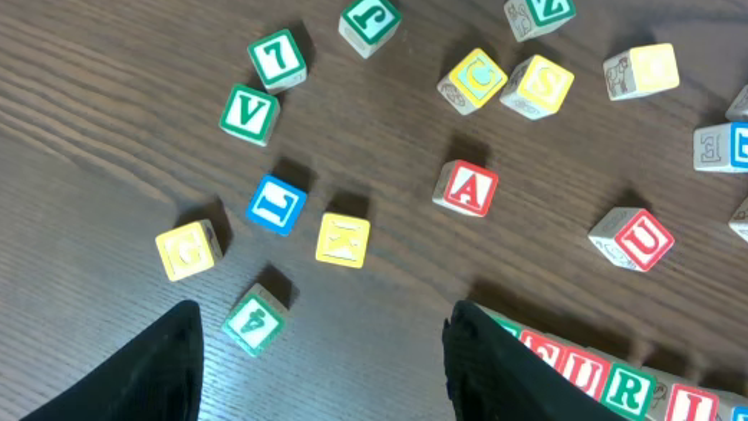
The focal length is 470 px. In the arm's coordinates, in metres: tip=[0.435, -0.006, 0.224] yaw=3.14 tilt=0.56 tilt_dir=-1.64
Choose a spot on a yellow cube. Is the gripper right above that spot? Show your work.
Yellow cube: pixel (343, 229)
Going straight down, the gripper lands at: (305, 244)
Gap right in the picture ~ 0.024 m
Gap up in the picture ~ 0.013 m
Picture right, in the arm's axes = (cos(yaw), sin(yaw)) = (cos(3.14), sin(3.14)) = (-1.000, 0.002)
Picture up, in the arm's axes = (-sin(yaw), cos(yaw)) = (-0.002, -1.000)
Move = gap right * picture right + gap up * picture up = 0.024 * (-1.000, 0.002) + 0.013 * (-0.002, -1.000) = (-0.024, -0.013) m
Goal = tip + move = (0.435, -0.006) + (-0.024, -0.013) = (0.411, -0.019) m
Distance to move = sqrt((-0.024)**2 + (-0.013)**2) = 0.027 m
Lined up (within 0.02 m)? 0.027 >= 0.02, so no
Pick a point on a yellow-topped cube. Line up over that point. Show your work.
Yellow-topped cube: pixel (475, 81)
Going straight down, the gripper lands at: (305, 244)
Gap right in the picture ~ 0.110 m
Gap up in the picture ~ 0.108 m
Picture right, in the arm's axes = (cos(yaw), sin(yaw)) = (cos(3.14), sin(3.14)) = (-1.000, 0.002)
Picture up, in the arm's axes = (-sin(yaw), cos(yaw)) = (-0.002, -1.000)
Move = gap right * picture right + gap up * picture up = 0.110 * (-1.000, 0.002) + 0.108 * (-0.002, -1.000) = (-0.110, -0.108) m
Goal = tip + move = (0.435, -0.006) + (-0.110, -0.108) = (0.325, -0.114) m
Distance to move = sqrt((-0.110)**2 + (-0.108)**2) = 0.154 m
Lined up before moving (within 0.02 m)? 0.154 >= 0.02, so no
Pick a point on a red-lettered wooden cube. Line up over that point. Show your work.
Red-lettered wooden cube: pixel (465, 188)
Going straight down, the gripper lands at: (305, 244)
Gap right in the picture ~ 0.102 m
Gap up in the picture ~ 0.038 m
Picture right, in the arm's axes = (cos(yaw), sin(yaw)) = (cos(3.14), sin(3.14)) = (-1.000, 0.002)
Picture up, in the arm's axes = (-sin(yaw), cos(yaw)) = (-0.002, -1.000)
Move = gap right * picture right + gap up * picture up = 0.102 * (-1.000, 0.002) + 0.038 * (-0.002, -1.000) = (-0.102, -0.038) m
Goal = tip + move = (0.435, -0.006) + (-0.102, -0.038) = (0.333, -0.044) m
Distance to move = sqrt((-0.102)**2 + (-0.038)**2) = 0.109 m
Lined up before moving (within 0.02 m)? 0.109 >= 0.02, so no
